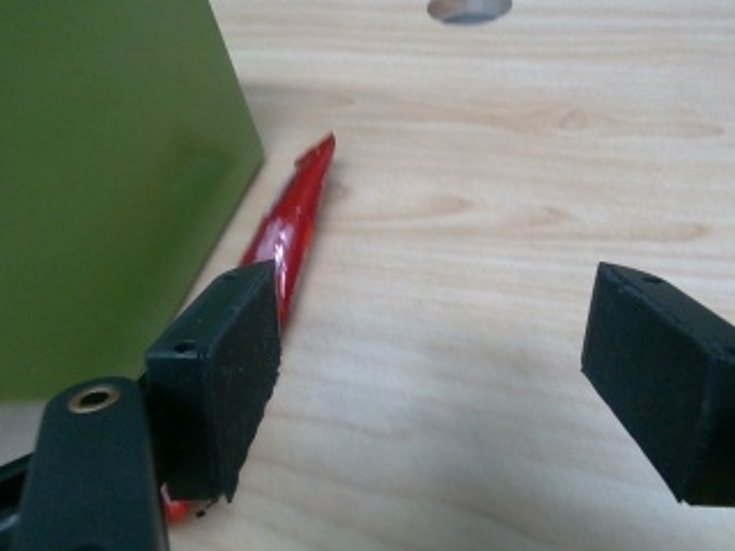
1. Estimate the true distance between the red sachet at pixel (290, 237) and the green box at pixel (44, 173). In inches, please.
3.0
2. Estimate the true distance between the surface at (281, 517) and the surface at (729, 499). In inches, please.
4.1
3. Estimate the true distance between the surface at (178, 258) and the surface at (708, 423). In inches, please.
6.3
4. Estimate the true distance between the surface at (662, 405) and the surface at (111, 267). In inches, please.
5.6
5. Tell me the distance between the camera and the red sachet at pixel (290, 237). In inches, please.
7.0
